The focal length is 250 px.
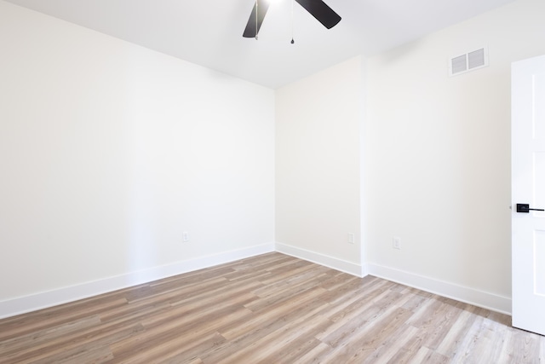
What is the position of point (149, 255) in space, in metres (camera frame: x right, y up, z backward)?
(-1.43, -0.85, -2.93)

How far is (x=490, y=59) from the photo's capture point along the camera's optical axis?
227 centimetres

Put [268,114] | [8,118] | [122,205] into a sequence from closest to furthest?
[8,118]
[122,205]
[268,114]

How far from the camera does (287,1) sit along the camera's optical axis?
2139 mm

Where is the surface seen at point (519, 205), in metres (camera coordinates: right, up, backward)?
(1.89, -0.18, -1.92)

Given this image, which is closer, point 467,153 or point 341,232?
point 467,153

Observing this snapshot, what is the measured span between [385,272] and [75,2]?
13.4 feet

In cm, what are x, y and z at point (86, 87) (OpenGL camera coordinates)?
(-188, 95, -254)

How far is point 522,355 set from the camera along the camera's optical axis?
1.65 metres

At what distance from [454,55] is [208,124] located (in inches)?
113

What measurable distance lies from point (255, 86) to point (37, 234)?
10.6ft

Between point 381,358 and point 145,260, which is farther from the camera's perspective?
point 145,260

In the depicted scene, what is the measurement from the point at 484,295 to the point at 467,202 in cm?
84

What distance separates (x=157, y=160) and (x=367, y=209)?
264 cm

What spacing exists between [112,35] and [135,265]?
98.2 inches

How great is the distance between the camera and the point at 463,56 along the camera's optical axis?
95.0 inches

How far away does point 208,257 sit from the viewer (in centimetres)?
340

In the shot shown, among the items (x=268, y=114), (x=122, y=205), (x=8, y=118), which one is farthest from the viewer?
(x=268, y=114)

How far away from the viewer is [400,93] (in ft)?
9.43

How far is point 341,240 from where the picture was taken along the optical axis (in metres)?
3.28

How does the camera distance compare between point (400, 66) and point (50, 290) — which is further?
point (400, 66)

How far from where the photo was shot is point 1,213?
7.07 ft

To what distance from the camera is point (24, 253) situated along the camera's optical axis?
2.24 metres
